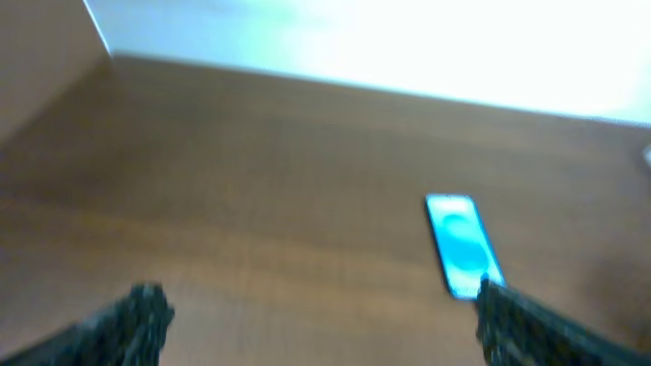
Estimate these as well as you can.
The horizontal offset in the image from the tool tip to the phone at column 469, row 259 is 19 cm to the right.
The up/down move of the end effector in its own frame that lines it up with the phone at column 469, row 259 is 21 cm down.
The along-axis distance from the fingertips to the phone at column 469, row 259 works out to 28 cm.
